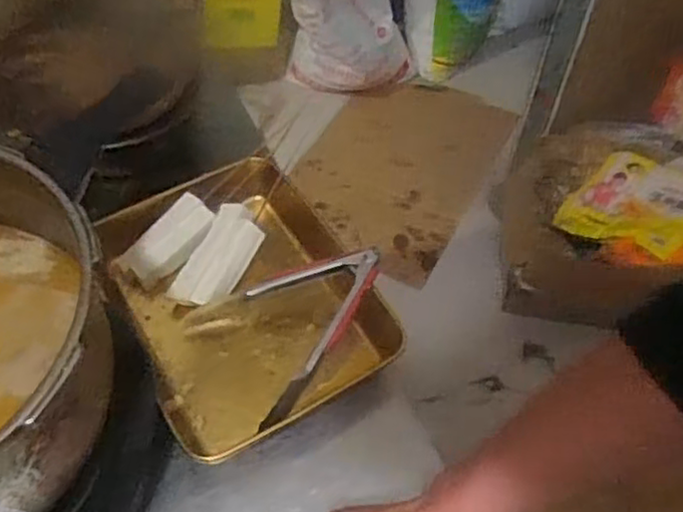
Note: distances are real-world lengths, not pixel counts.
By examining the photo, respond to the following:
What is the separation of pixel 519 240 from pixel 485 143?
0.590 meters

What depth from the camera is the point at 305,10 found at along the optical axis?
6.223 ft

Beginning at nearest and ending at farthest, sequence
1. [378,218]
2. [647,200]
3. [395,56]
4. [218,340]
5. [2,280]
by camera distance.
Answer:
[2,280]
[218,340]
[647,200]
[378,218]
[395,56]

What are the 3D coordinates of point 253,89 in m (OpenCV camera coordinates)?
(-0.287, -0.545, 2.242)

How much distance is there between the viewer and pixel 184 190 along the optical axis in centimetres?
79.0

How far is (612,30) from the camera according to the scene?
152.5 cm

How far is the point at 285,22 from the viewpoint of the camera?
7.117ft

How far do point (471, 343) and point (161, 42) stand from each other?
120.2 centimetres

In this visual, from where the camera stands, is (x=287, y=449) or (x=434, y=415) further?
(x=434, y=415)

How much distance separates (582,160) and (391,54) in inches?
29.71

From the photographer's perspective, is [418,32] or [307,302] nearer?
[307,302]

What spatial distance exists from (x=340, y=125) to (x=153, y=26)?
613mm

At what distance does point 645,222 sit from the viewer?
1.560 meters

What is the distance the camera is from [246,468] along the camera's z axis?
664 mm

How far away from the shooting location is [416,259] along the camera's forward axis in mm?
1844

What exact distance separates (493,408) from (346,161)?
83.8 cm

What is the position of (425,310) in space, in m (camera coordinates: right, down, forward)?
(0.211, 0.137, 1.738)

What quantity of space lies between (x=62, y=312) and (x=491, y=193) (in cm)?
161.2

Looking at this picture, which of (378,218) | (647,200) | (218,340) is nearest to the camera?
(218,340)

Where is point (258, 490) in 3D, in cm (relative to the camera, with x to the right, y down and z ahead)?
(-7.9, 22.3, 65.2)

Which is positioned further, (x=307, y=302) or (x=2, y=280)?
(x=307, y=302)

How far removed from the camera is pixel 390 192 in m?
1.971

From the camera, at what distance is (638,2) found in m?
1.485
